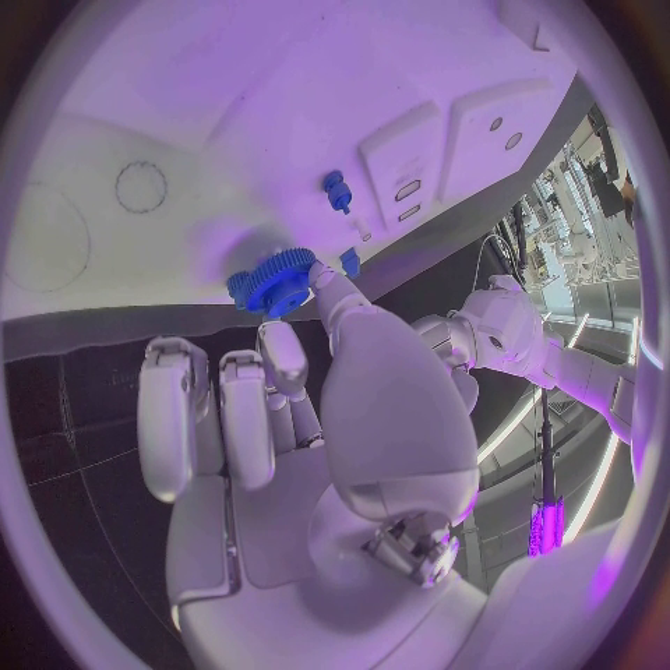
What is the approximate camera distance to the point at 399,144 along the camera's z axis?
8.5 cm

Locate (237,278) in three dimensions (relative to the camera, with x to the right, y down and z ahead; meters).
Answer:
(-0.076, -0.036, 0.142)

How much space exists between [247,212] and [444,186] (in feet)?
0.560

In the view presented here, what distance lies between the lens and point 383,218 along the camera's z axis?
173 millimetres

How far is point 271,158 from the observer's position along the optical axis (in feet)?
0.242

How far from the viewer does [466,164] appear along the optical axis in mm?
113

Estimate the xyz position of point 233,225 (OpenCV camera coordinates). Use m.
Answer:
(-0.059, -0.053, 0.100)

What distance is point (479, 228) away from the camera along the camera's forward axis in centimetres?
36.1

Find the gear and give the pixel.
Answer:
[272, 285]

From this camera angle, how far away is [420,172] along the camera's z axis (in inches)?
4.43

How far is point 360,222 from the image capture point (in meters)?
0.157

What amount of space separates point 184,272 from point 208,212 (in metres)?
0.050

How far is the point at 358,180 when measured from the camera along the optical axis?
0.113m

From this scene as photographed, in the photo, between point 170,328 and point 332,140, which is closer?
point 332,140

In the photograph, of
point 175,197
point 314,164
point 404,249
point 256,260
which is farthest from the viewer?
point 404,249

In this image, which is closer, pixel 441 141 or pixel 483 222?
pixel 441 141

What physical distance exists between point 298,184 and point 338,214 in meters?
0.050
